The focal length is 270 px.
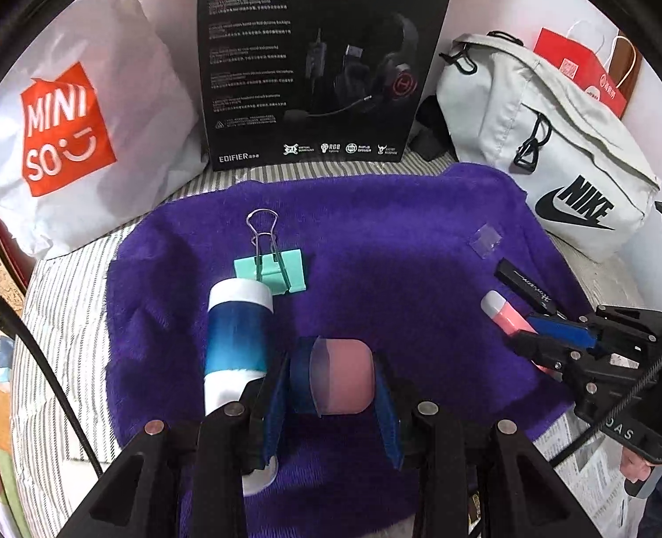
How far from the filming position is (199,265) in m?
0.168

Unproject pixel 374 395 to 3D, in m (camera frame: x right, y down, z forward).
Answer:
(0.019, 0.054, 0.106)

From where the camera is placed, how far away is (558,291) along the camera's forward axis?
0.185 metres

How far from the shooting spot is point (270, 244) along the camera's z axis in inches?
7.37

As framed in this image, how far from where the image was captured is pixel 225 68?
0.164m

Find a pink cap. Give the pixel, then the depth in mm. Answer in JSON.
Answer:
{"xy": [343, 374], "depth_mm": 104}

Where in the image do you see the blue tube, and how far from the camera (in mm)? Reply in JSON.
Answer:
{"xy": [237, 335], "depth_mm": 115}

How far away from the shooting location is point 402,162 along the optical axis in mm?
298

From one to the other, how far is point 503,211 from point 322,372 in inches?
9.60

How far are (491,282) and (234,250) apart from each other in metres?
0.200

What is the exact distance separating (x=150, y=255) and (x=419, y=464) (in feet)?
0.551

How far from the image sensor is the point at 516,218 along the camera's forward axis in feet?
0.733

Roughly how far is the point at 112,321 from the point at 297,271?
4.44 inches

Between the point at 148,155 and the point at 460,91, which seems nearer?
the point at 148,155

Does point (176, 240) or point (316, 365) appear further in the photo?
point (176, 240)

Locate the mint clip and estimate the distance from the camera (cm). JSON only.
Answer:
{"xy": [271, 271], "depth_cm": 16.1}

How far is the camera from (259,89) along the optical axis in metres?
0.191

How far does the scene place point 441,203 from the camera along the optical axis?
225 millimetres

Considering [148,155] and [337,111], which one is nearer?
[148,155]

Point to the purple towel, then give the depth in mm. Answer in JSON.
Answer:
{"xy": [378, 229], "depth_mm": 211}

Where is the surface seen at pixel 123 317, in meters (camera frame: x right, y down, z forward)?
(-0.106, 0.023, 0.108)
